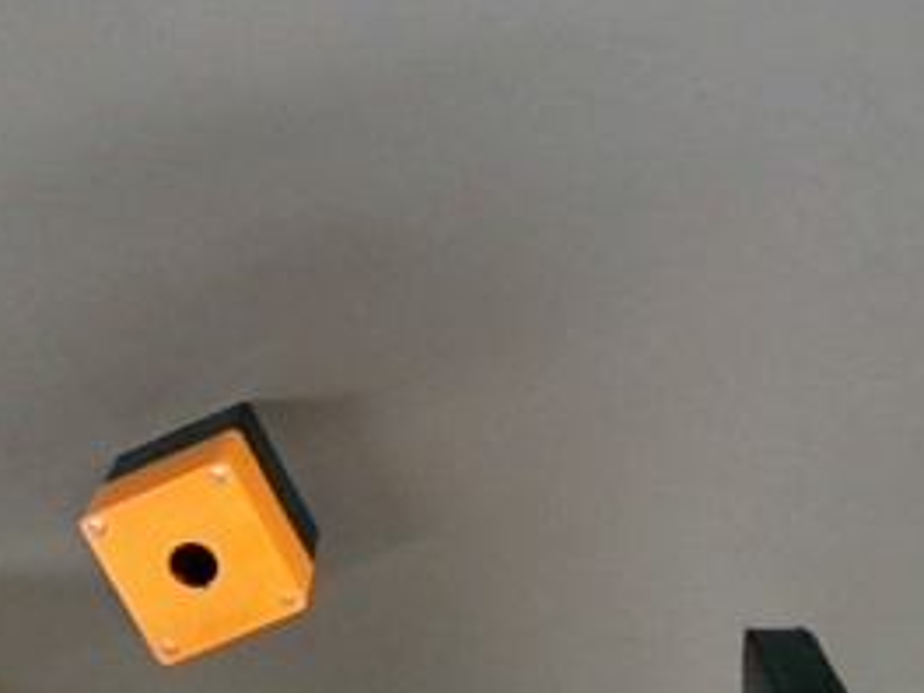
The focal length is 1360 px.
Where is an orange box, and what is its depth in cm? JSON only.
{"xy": [197, 526], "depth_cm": 56.8}
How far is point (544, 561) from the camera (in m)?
0.64
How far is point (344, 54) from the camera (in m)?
0.58
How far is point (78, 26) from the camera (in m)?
0.58
